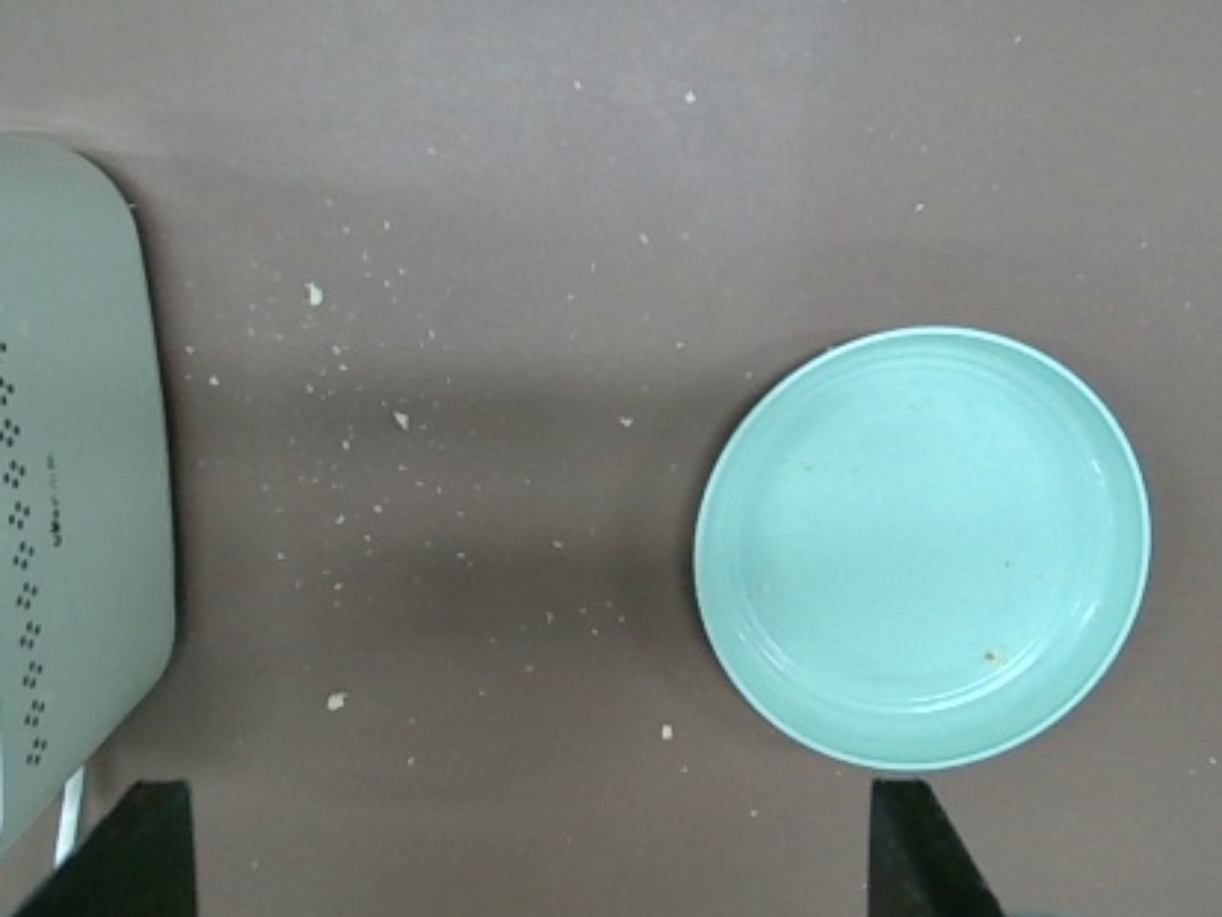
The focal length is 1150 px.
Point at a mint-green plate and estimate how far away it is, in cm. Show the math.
Location: (924, 528)
Endpoints: (696, 550), (1149, 550)
Span in the image = 1149 - 696 = 453 px
True span ≈ 20.0 cm
Distance from the camera = focal length * true span / span in the image = 1150 * 20.0 / 453 = 50.8 cm
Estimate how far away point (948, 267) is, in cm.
50.0
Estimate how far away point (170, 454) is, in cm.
50.2
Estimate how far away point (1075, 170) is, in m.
0.495
